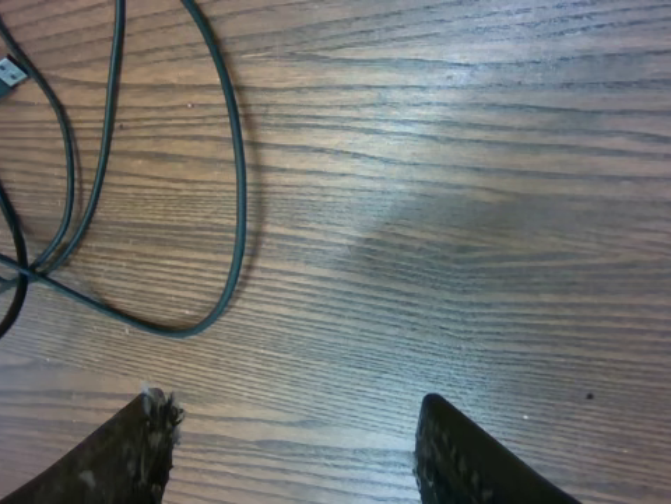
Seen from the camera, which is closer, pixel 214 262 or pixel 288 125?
pixel 288 125

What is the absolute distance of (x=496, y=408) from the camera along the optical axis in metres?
0.191

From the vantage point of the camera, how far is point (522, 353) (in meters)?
0.182

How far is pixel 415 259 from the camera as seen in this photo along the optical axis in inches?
7.26

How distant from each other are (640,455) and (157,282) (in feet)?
0.719

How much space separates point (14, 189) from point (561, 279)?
270 millimetres

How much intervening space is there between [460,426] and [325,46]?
14.6 centimetres

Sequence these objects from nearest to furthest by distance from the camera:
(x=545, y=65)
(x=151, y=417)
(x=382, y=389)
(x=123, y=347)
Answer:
(x=151, y=417) < (x=545, y=65) < (x=382, y=389) < (x=123, y=347)

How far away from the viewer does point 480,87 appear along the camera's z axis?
16.3cm

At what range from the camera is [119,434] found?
0.231 ft

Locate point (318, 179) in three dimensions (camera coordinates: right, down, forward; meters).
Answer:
(-0.007, -0.030, 0.187)

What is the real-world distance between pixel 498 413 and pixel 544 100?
0.402 feet

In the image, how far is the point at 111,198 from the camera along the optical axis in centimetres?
21.9

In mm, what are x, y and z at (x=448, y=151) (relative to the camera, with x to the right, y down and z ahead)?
(41, -37, 171)

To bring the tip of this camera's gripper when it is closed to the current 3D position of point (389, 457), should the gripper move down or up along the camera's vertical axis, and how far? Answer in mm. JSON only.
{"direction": "down", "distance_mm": 60}

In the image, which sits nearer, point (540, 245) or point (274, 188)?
point (540, 245)

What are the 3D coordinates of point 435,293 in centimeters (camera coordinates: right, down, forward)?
(4.0, 1.7, 18.6)

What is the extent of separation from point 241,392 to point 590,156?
0.181 meters

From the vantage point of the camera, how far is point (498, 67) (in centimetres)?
16.0

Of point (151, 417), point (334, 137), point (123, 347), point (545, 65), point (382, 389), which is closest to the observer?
point (151, 417)

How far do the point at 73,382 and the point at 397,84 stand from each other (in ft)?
0.803

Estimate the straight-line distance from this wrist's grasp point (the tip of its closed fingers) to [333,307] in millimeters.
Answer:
106

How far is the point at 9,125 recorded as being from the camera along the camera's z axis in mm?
226

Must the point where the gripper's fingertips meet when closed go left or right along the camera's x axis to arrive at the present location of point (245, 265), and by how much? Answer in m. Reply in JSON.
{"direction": "left", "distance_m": 0.034}

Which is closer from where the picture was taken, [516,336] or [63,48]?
[516,336]

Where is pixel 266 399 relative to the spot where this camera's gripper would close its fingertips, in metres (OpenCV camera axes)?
(-0.027, 0.038, 0.128)

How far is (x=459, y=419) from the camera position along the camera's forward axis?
82mm
